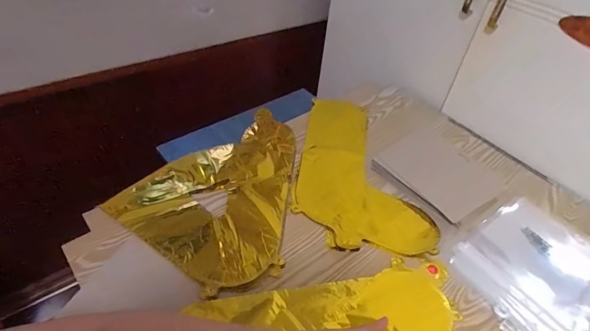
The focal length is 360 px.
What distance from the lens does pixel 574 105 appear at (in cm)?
81.5

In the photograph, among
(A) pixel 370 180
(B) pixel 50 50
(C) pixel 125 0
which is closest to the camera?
(A) pixel 370 180

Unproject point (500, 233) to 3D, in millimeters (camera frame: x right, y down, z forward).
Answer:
(350, 116, 618)

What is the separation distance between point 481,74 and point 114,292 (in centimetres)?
83.3

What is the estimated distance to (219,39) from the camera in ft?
3.607

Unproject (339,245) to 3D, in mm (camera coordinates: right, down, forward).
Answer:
(70, 128, 576)

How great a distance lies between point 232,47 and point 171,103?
0.279 meters

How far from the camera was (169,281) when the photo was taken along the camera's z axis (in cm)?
51.1

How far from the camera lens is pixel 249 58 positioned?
3.979 ft

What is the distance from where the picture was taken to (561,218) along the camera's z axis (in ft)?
2.180

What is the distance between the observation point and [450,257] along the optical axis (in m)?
0.573

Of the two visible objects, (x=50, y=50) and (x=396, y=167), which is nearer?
(x=396, y=167)

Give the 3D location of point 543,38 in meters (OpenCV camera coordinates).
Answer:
(0.506, -0.258, 0.737)

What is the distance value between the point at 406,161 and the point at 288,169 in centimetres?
23.8

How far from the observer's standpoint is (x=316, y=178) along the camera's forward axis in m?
0.688

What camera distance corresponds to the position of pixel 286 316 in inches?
19.39

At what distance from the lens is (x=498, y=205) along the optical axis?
0.657 meters

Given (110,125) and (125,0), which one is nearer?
(125,0)

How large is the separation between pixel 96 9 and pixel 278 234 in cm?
73.0

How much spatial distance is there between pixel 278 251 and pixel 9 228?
824 mm

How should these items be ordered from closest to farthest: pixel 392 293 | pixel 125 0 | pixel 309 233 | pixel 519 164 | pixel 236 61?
pixel 392 293, pixel 309 233, pixel 519 164, pixel 125 0, pixel 236 61

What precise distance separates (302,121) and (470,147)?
0.371 m

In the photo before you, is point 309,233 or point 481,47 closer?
point 309,233
